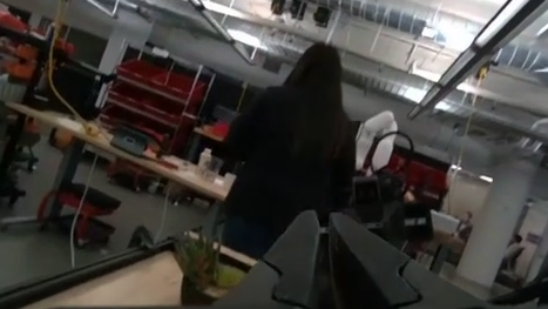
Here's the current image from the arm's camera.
the depth at the point at [506, 261] (m)? Roughly is fine. 4.4 m
how far away is the point at [512, 254] from the camera in this shot
(in m) Roughly is fine. 4.4 m
Check whether the point at [482, 55] lies at a greater depth than the point at [47, 277]. (Y/N) Y
which of the point at [278, 199] and the point at [380, 95] does the camera see from farther away The point at [380, 95]
How far away does the point at [116, 154] sit from the point where this was shot (m)? Roughly is fine. 2.3 m
